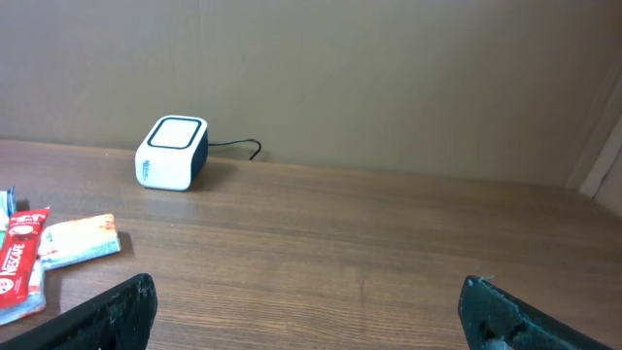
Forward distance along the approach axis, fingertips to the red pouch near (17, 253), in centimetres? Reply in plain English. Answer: Along where the gripper points, the separation between its tips and the red pouch near (17, 253) is 16.8 centimetres.
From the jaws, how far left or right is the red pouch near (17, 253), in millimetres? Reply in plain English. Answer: The lateral move that lines the hand up with the red pouch near (17, 253) is 281 millimetres to the left.
